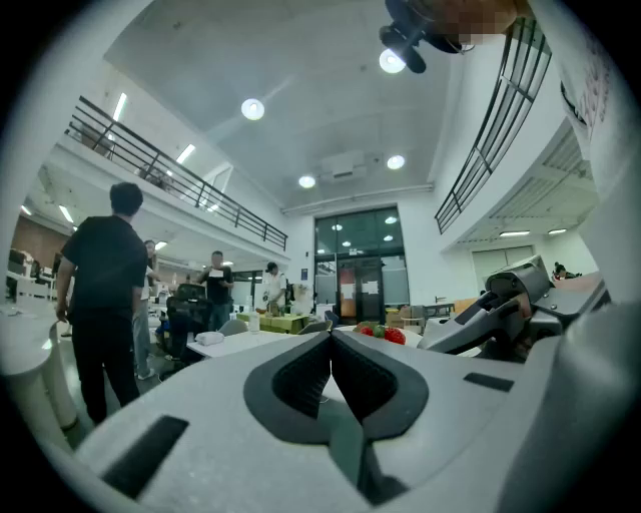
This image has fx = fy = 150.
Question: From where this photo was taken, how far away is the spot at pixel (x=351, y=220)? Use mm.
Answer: 6418 mm

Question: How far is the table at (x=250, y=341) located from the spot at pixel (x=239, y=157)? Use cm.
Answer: 564.7 cm

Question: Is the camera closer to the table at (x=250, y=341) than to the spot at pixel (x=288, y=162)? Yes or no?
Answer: yes

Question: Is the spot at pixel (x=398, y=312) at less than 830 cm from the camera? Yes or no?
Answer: yes

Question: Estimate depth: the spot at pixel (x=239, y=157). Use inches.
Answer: 164.4 in

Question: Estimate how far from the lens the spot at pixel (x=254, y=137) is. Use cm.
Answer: 359.0 cm

